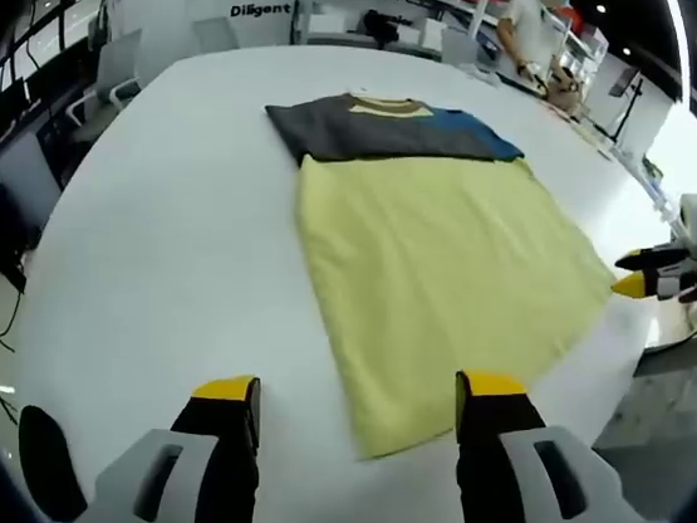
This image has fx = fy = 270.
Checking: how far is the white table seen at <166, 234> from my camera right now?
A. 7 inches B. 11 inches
A
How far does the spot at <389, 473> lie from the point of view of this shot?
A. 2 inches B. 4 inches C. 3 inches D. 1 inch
B
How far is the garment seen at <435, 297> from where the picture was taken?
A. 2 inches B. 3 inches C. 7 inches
C
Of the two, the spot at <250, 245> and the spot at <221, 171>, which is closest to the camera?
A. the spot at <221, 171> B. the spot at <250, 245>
B
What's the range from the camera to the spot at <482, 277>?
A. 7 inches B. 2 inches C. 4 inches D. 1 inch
A
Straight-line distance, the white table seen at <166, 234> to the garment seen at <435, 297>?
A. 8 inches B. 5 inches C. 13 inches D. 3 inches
A
